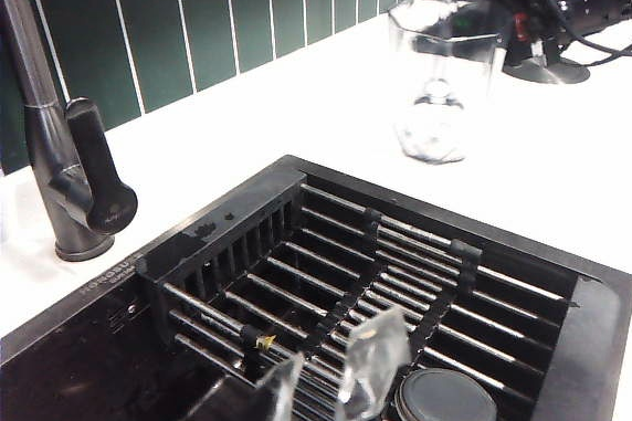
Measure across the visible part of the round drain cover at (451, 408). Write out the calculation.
Physical size ≈ 7.8 cm
Edges: (397, 408), (495, 408)
Size in pixels = 495 - 397 = 98 px
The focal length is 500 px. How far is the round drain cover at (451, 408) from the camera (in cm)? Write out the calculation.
Distance from the camera = focal length · physical size / size in pixels = 500 · 7.8 / 98 = 39.8 cm
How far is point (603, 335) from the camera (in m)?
0.389
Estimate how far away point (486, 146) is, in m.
0.656
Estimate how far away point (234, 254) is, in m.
0.501
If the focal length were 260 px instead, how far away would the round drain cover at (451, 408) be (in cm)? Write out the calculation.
Distance from the camera = focal length · physical size / size in pixels = 260 · 7.8 / 98 = 20.7 cm
